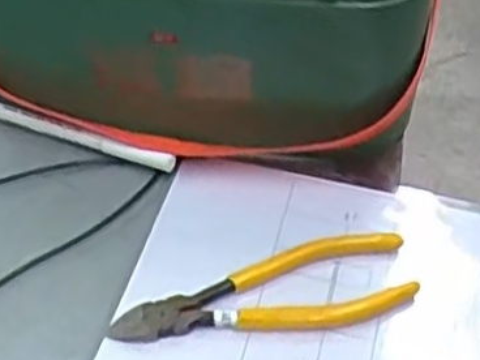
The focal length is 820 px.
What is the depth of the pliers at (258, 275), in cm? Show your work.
Edge pixels: (120, 341), (415, 282)
Physical size parallel to the image plane ≈ 16.6 cm
Size in the image = √((415 - 120)² + (341 - 282)²) = 301 px
Distance = focal length × physical size / size in the image = 820 × 16.6 / 301 = 45.2 cm
